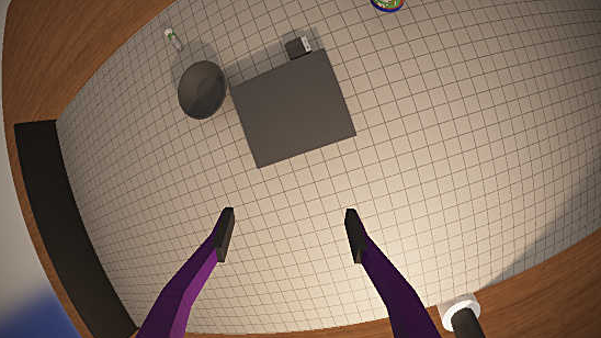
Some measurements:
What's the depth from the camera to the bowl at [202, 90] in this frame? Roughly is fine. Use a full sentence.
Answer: The camera is separated from the bowl at [202, 90] by 47 cm.
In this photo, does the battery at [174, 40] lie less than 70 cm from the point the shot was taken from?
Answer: Yes
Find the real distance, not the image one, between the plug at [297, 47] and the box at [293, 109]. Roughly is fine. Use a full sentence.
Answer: The vector from the plug at [297, 47] to the box at [293, 109] has a length of 11 cm.
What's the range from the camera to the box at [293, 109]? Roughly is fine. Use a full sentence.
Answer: The box at [293, 109] lies at roughly 41 cm from the camera.
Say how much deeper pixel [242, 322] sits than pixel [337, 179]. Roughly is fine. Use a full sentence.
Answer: The difference in camera distance, pixel [242, 322] minus pixel [337, 179], is 11 cm.
